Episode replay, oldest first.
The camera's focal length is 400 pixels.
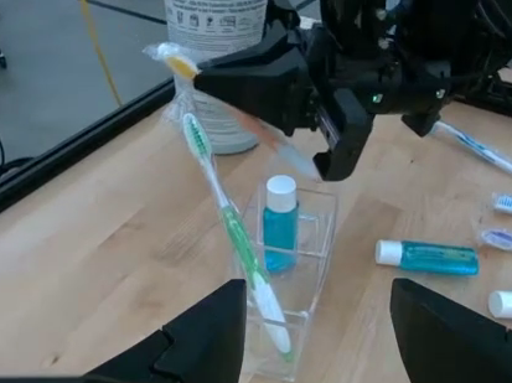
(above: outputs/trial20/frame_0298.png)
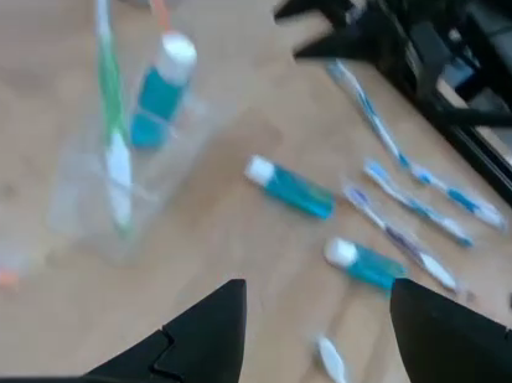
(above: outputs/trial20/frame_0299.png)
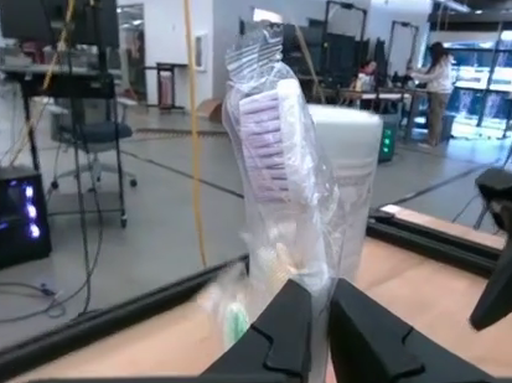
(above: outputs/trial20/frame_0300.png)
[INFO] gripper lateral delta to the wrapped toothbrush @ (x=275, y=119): left 1.1 centimetres
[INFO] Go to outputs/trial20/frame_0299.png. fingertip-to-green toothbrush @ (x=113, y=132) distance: 18.0 centimetres
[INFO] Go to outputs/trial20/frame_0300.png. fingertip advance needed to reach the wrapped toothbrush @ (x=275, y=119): 2.0 centimetres
